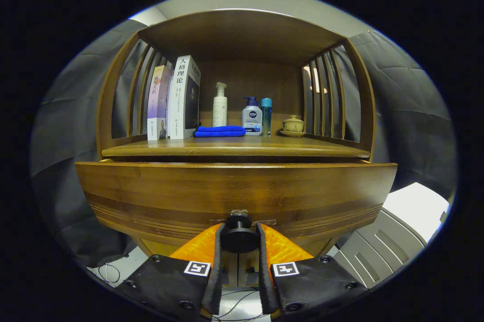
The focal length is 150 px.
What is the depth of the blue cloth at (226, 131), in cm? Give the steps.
True size ≈ 13.1 cm
Endpoints: (195, 131), (245, 131)
Size in pixels = 245 − 195 = 50 px
Distance from the camera = focal length × true size ÷ size in pixels = 150 × 13.1 ÷ 50 = 39.3 cm
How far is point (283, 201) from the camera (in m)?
0.145
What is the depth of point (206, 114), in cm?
49.6
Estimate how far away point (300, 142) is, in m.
0.303
